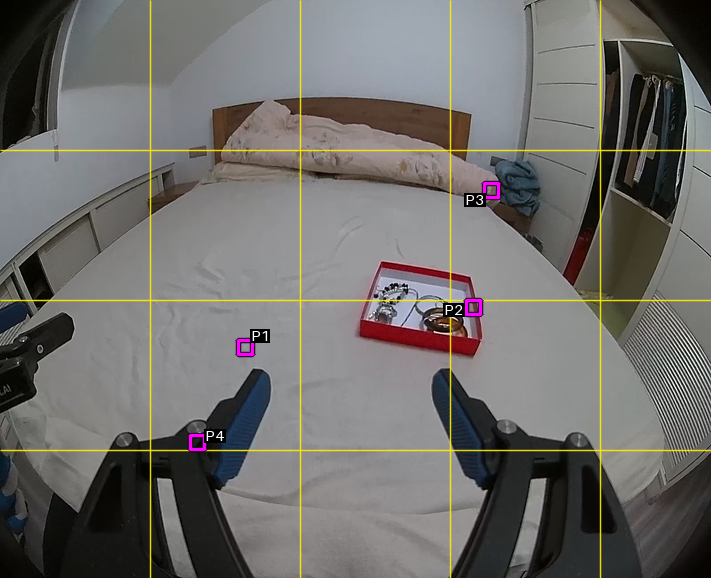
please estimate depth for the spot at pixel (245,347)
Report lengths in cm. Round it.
About 41 cm.
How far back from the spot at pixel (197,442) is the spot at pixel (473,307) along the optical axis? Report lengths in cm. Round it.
It's 41 cm deeper.
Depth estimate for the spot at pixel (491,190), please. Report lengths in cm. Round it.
About 127 cm from the camera.
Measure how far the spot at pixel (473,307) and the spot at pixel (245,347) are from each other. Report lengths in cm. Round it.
Around 41 cm.
